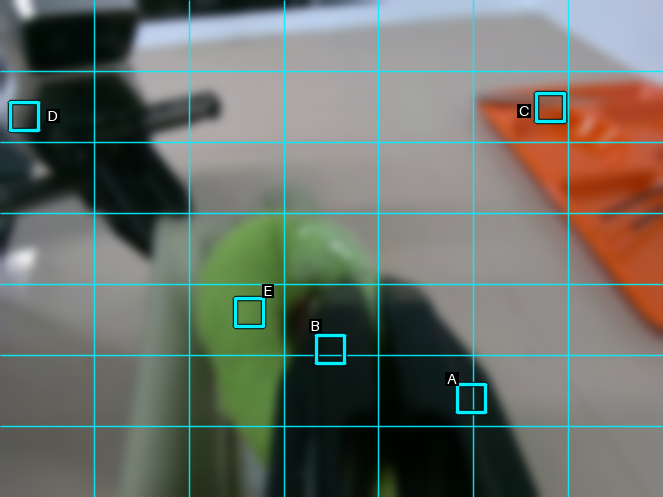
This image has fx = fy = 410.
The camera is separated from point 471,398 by 61 mm.
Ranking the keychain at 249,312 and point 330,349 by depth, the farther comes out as the keychain at 249,312.
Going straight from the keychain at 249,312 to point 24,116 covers 169 mm.
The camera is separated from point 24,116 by 187 mm.
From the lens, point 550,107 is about 457 mm away.
